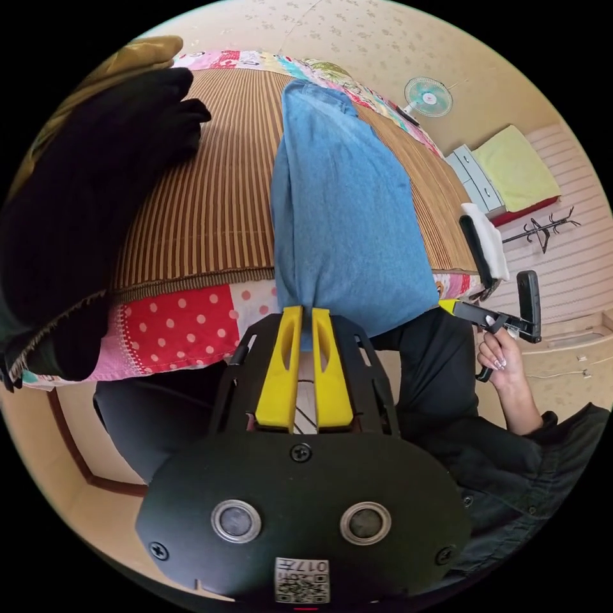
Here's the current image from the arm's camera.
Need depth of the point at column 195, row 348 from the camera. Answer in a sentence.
That's 183 millimetres.
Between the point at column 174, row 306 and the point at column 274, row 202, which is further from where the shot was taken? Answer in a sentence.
The point at column 274, row 202 is further.
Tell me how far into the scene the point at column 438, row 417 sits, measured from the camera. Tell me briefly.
358 millimetres.
